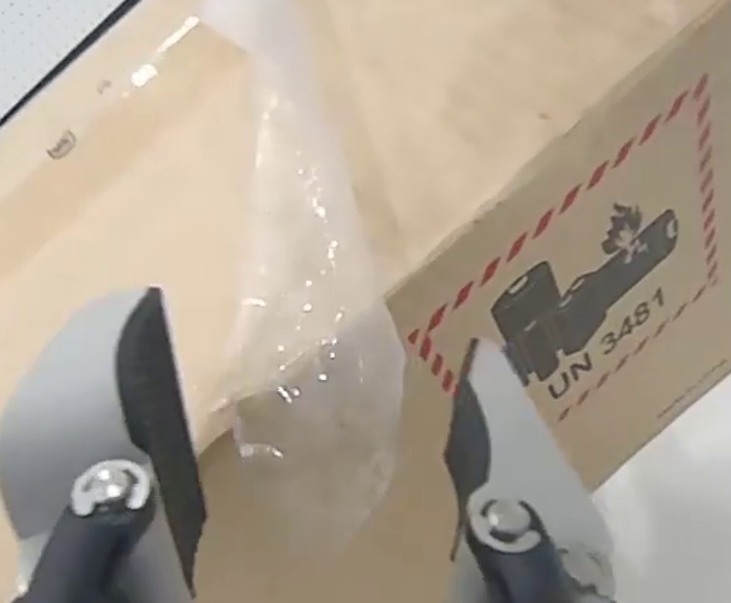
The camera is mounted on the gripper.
Report the depth value at the point at x=597, y=184. Reply in plain English.
=> The point at x=597, y=184 sits about 163 mm away.
Out of the point at x=439, y=468 and the point at x=414, y=221, which is closer in? Reply in plain English.
=> It looks like the point at x=414, y=221 is nearer.
Looking at this photo, what's the depth of the point at x=268, y=188? Reply in plain English.
=> It's 167 mm away.
